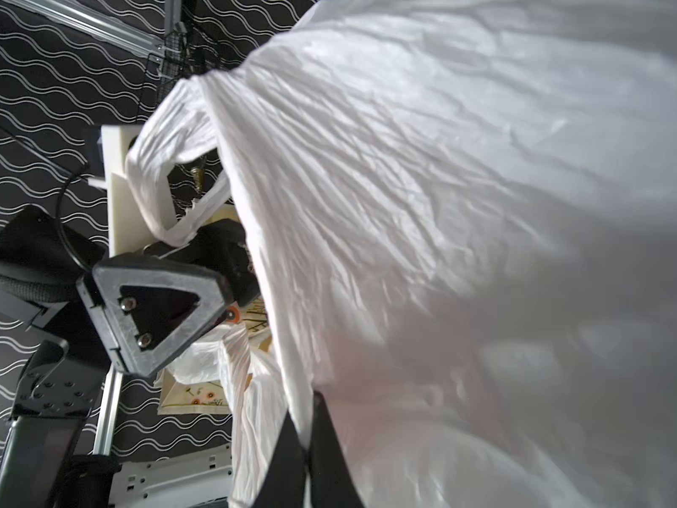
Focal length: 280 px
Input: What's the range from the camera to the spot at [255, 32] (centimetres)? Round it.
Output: approx. 61 cm
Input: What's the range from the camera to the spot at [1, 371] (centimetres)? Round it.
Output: approx. 47 cm
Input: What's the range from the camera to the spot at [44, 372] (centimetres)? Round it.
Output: approx. 21 cm
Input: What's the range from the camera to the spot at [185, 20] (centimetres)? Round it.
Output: approx. 55 cm
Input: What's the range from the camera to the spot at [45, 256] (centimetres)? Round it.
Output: approx. 18 cm
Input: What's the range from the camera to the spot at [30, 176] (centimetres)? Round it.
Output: approx. 50 cm
